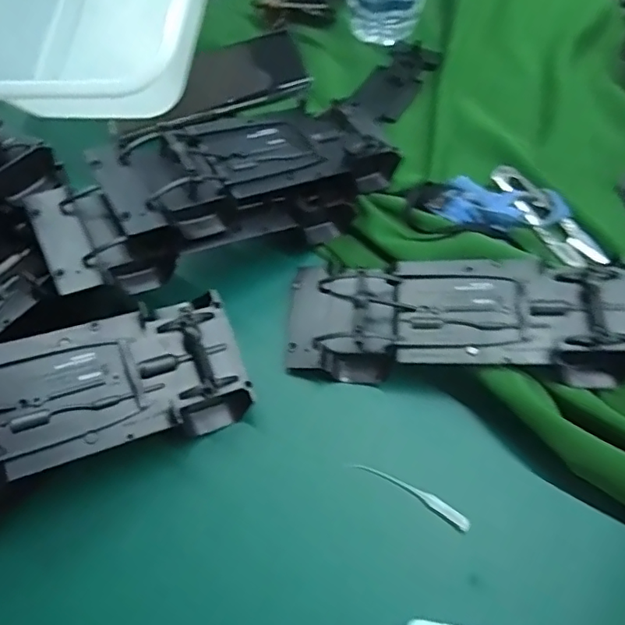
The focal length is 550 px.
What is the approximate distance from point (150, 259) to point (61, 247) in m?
0.048

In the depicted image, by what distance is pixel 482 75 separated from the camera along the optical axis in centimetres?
45.6

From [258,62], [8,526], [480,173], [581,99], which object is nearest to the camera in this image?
[8,526]

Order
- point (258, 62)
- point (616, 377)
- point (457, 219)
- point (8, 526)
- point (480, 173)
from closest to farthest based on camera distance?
point (8, 526) → point (616, 377) → point (457, 219) → point (480, 173) → point (258, 62)

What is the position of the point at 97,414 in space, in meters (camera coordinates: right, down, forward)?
(-0.110, 0.052, 0.274)

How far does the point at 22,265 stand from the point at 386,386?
22.5 centimetres

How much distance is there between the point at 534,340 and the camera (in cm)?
30.3

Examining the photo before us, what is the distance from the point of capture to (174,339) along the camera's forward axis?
0.307 meters

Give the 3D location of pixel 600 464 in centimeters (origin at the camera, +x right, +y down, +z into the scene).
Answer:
(14.9, 7.9, 28.6)

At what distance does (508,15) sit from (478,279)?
1.013ft

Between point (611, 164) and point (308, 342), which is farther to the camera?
point (611, 164)

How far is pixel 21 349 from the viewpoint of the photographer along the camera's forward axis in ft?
0.900

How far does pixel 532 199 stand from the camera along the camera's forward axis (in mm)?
394

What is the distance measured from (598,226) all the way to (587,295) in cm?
10.0

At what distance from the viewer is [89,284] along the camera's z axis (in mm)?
299

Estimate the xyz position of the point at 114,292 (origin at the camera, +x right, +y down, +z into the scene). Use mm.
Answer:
(-112, -11, 305)

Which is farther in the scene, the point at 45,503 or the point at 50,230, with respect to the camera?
the point at 50,230

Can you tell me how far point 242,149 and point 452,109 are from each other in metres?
0.182

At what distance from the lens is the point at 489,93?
44.8cm

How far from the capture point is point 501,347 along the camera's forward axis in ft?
1.001

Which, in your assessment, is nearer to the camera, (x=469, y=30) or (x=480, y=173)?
(x=480, y=173)

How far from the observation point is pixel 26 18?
0.440 metres

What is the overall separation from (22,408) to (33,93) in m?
0.223
